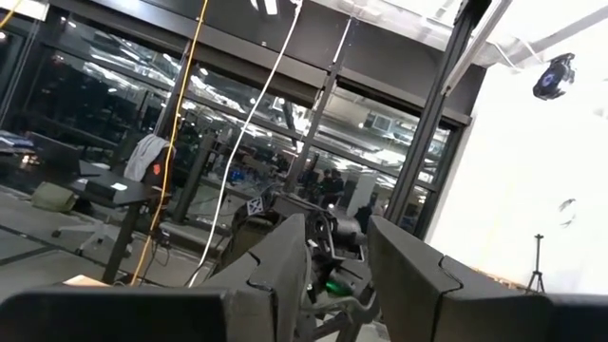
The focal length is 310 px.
How distant is pixel x=469, y=122 from pixel x=312, y=155, in feet? No need to be exact. -> Estimated: 6 feet.
depth from camera for pixel x=360, y=78
Give it in feet. No need to be exact. -> It's 12 feet away.
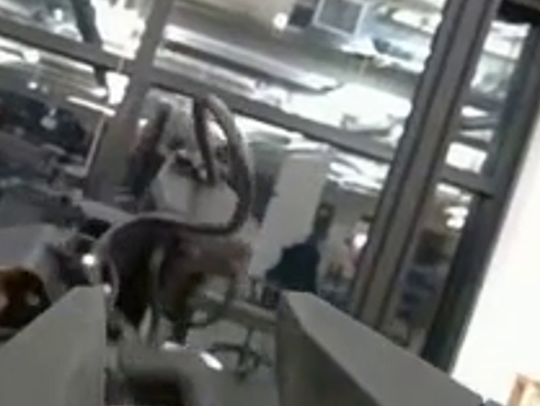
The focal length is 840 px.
How distant is pixel x=515, y=396 from pixel x=303, y=244, in feet? No need to be exact. -> Estimated: 4 feet.
depth from camera for pixel x=515, y=396
Give it in feet. No need to be exact. -> It's 12 feet away.
